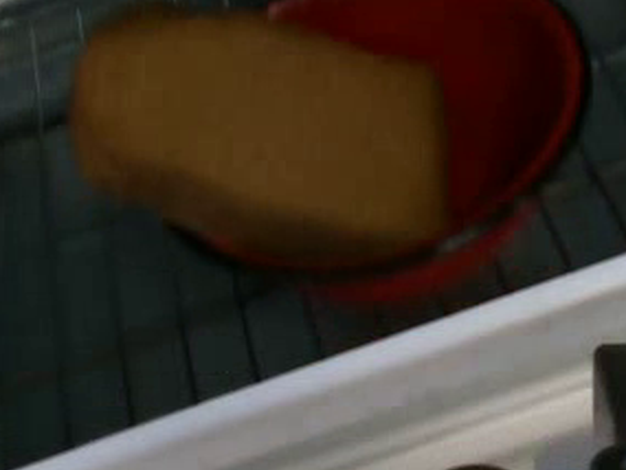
Distance, the red bowl at (515, 75) to pixel (427, 14) (millimeters)? No need to be exact. -> 43 mm.
What's the depth of the red bowl at (515, 75) in this frame (millimeters)? No need to be exact. -> 465 mm.
What's the z-distance of pixel (14, 334) from the camera (millimeters)? No need to be exact. -> 519 mm.
